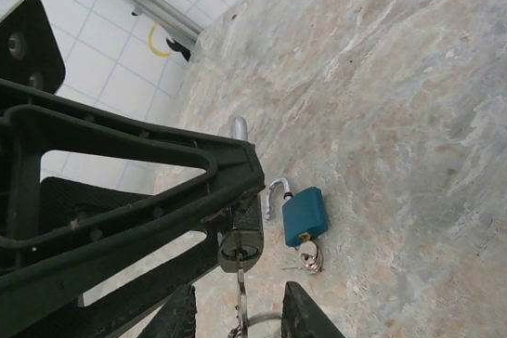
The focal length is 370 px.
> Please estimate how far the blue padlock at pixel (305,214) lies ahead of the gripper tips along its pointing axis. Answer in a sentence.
Projected onto the approach axis, the distance from the fingertips to the blue padlock at pixel (305,214) comes to 159mm.
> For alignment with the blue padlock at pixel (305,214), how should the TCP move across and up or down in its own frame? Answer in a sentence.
To line the gripper up with the blue padlock at pixel (305,214) in its own frame, it should move 51mm to the right and 75mm down.
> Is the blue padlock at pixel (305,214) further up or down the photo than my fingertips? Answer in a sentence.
The blue padlock at pixel (305,214) is further up in the photo.
